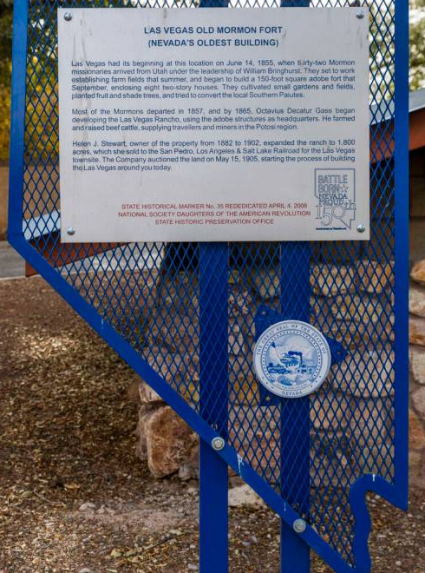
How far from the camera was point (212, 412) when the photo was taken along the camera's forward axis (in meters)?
2.95

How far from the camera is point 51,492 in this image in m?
5.20

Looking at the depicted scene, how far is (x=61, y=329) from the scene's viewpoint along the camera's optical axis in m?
8.82

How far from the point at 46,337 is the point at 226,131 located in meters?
6.06

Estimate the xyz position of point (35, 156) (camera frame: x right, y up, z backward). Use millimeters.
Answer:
(-628, 461, -3003)

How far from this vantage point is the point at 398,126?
2.88m

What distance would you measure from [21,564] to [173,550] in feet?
2.54

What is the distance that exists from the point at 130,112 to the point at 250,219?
527 mm

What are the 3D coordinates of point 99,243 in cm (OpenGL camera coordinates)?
(-38, 14, -283)

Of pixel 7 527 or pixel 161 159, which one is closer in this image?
pixel 161 159

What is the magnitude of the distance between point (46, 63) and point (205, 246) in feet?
2.78

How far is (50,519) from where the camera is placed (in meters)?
4.83

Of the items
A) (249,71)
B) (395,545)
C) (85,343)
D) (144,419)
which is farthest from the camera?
(85,343)

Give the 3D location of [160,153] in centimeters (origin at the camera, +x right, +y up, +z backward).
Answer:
(-17, 44, -278)

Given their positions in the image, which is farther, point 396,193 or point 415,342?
point 415,342

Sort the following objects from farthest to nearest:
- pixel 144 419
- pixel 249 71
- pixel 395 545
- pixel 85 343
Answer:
pixel 85 343
pixel 144 419
pixel 395 545
pixel 249 71

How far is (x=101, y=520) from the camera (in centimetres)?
479

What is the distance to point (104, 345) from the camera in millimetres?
8128

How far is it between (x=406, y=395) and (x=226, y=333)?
2.18ft

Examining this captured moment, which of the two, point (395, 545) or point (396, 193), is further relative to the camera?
point (395, 545)

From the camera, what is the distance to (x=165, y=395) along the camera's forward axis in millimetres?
2861

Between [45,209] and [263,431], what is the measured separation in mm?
1128

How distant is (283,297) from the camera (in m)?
2.95
